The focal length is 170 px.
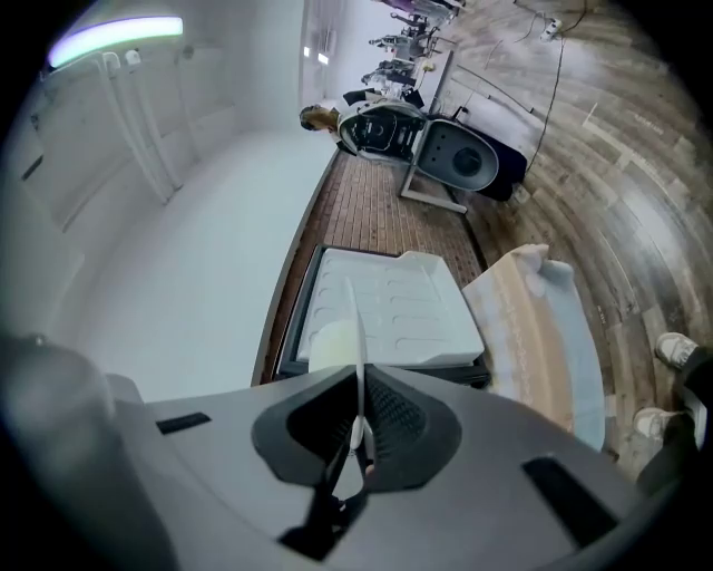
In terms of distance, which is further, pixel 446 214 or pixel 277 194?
pixel 446 214

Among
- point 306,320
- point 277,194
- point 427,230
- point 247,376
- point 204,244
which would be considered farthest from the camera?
point 427,230

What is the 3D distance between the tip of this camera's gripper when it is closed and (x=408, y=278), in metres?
0.421

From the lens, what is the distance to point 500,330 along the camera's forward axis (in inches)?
12.91

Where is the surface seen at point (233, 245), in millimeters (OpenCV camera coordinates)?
(-671, -205, 768)

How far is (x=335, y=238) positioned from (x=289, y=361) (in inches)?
35.80

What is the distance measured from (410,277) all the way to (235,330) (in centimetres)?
68.8

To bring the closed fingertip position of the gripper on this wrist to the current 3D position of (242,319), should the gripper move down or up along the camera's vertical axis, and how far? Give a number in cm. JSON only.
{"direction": "down", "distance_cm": 9.1}

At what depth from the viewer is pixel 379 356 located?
320 millimetres

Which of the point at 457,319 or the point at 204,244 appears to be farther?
the point at 204,244

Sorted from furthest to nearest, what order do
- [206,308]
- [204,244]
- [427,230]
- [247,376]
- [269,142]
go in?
[269,142] → [427,230] → [204,244] → [206,308] → [247,376]

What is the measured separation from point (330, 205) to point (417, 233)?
0.697 m

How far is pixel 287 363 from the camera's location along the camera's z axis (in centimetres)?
26.7

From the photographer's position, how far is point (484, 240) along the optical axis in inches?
47.90

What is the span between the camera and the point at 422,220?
4.289ft

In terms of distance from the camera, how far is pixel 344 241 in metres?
1.067

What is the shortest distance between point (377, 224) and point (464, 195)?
1107mm

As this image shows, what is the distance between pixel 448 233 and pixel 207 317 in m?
1.666

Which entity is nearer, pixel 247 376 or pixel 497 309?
pixel 497 309

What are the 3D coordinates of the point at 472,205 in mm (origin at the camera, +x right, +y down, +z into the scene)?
(1094, -757, 1361)

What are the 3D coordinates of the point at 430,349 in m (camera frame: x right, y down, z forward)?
(0.159, 0.145, 0.346)

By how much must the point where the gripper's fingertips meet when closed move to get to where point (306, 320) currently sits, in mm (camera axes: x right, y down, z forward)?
(-104, 24, 240)

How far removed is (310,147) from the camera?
1.469 meters

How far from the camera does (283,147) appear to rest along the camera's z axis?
1.408m

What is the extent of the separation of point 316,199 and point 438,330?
4.163 feet

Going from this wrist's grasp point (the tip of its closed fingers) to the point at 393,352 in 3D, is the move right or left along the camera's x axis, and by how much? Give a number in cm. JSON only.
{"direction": "right", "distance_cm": 7.8}

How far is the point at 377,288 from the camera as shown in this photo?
449mm
